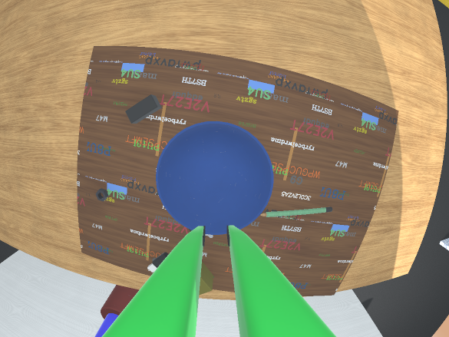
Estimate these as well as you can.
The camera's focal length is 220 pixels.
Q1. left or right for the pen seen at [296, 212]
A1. right

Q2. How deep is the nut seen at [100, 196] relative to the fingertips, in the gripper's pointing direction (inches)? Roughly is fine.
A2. 8 inches

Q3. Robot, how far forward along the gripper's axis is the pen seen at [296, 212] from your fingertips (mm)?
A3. 192 millimeters

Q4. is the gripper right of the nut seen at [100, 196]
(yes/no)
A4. yes

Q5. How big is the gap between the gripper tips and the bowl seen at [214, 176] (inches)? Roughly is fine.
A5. 8 inches

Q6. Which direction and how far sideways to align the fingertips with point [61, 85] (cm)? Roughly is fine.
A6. 28 centimeters left

